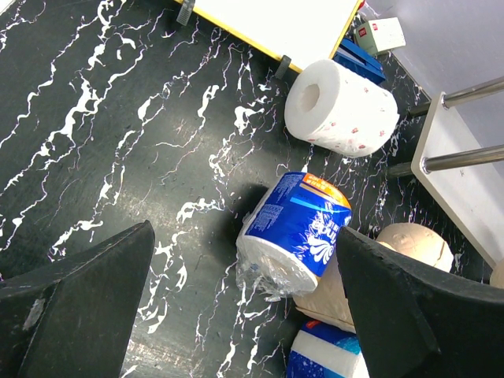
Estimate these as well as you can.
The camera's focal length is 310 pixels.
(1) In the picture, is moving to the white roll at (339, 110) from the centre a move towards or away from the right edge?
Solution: towards
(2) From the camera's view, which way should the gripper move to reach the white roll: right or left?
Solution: right
